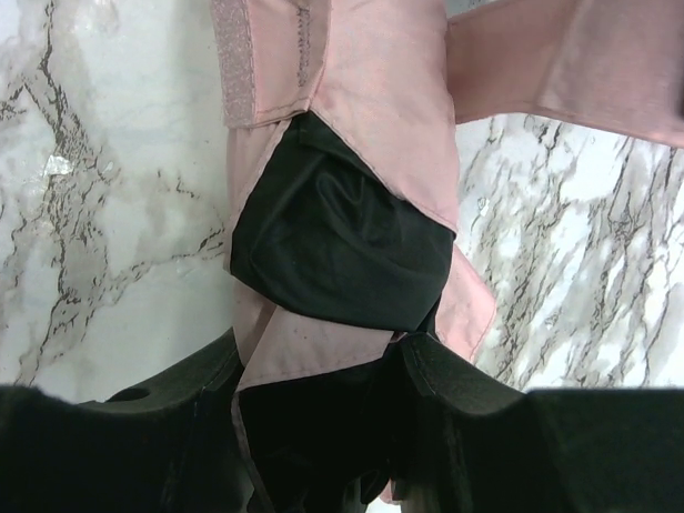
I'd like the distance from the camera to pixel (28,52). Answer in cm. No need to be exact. I'd say 12 cm.
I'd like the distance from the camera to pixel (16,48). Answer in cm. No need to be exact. I'd say 12 cm.
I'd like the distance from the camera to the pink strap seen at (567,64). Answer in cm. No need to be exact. I'd say 8 cm.
